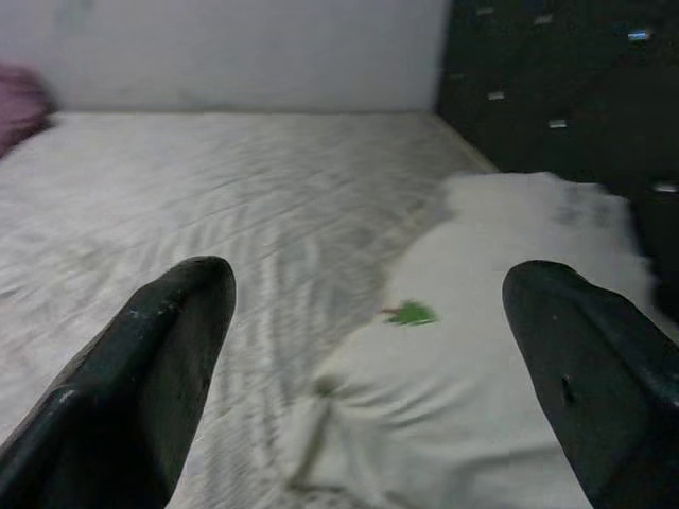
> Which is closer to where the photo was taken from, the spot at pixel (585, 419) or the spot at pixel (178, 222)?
the spot at pixel (585, 419)
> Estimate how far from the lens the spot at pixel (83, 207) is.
86 centimetres
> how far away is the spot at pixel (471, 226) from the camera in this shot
55 centimetres
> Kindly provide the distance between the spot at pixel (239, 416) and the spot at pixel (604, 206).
58 centimetres
